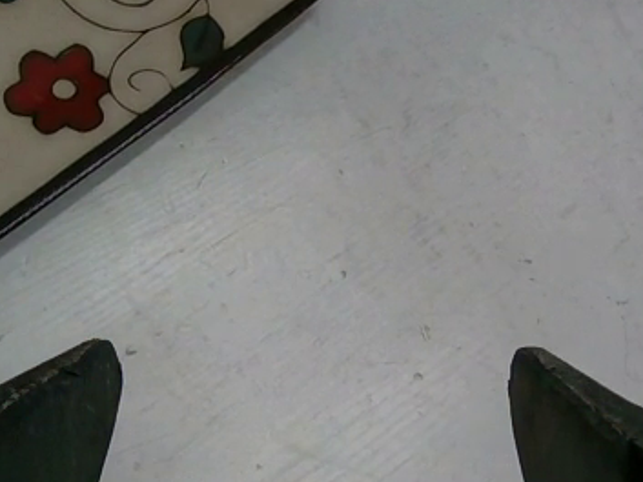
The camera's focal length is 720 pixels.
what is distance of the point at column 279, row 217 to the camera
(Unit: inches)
12.1 in
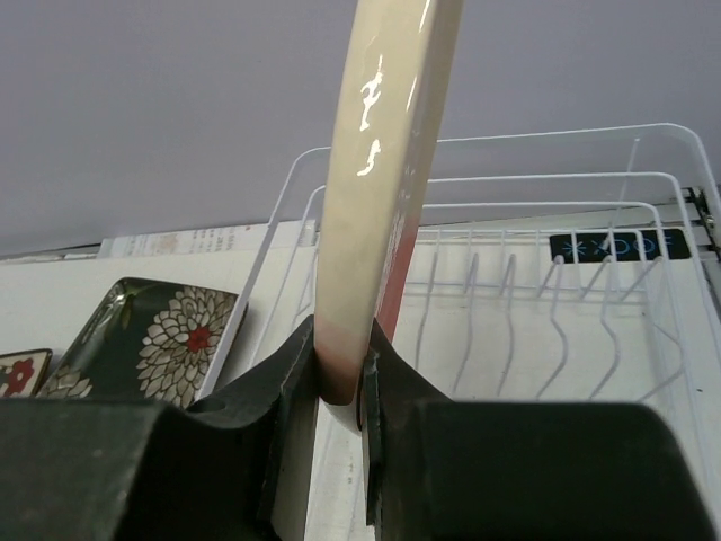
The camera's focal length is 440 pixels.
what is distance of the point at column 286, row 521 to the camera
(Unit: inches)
3.1 in
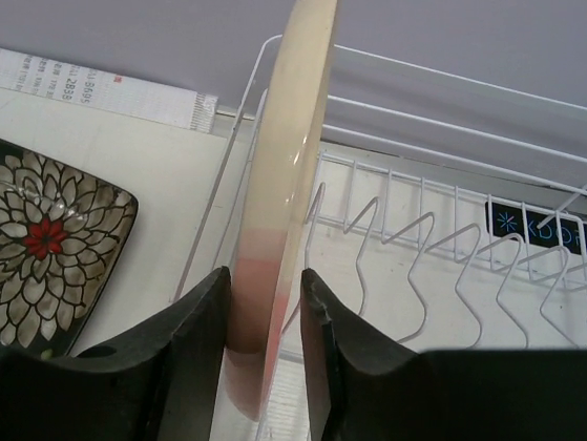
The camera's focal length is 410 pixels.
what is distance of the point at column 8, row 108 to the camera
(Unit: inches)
12.5 in
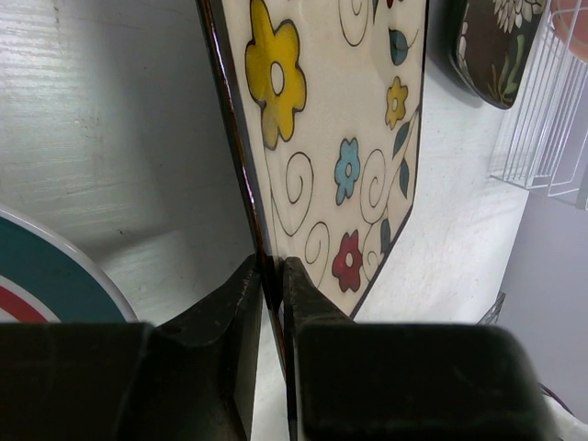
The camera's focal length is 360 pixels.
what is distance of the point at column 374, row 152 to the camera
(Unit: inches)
8.5 in
